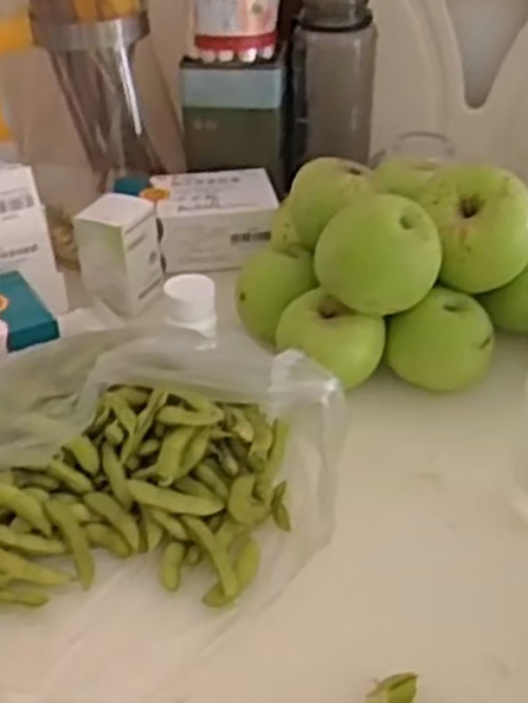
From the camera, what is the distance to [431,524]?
1.591 feet

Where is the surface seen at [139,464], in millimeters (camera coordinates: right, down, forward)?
(-71, 65, 498)

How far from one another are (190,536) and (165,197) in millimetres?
366

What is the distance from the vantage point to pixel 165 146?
2.739 ft

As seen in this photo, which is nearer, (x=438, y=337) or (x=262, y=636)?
(x=262, y=636)

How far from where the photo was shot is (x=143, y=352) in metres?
0.459

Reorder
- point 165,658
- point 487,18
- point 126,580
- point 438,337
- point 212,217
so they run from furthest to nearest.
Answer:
point 487,18
point 212,217
point 438,337
point 126,580
point 165,658

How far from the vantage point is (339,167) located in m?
0.624

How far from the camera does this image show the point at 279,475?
0.514 metres

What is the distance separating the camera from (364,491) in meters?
0.503

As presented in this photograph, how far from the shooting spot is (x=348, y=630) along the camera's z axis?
17.14 inches

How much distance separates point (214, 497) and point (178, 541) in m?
0.034

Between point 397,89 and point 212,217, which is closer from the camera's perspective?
point 212,217

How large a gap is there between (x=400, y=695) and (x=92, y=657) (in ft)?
0.479

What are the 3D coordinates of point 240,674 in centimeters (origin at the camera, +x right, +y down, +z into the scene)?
(-1.1, 15.6, 41.3)

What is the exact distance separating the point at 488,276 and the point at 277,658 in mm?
294

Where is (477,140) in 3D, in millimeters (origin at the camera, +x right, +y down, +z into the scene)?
(196, -193, 835)

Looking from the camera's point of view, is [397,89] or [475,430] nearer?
[475,430]

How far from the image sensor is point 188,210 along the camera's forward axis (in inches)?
28.61

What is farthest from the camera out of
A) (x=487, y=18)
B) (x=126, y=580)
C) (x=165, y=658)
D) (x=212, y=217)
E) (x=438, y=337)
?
(x=487, y=18)

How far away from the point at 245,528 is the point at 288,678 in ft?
0.298

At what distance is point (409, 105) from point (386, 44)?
0.187ft

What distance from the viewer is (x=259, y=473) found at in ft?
1.653
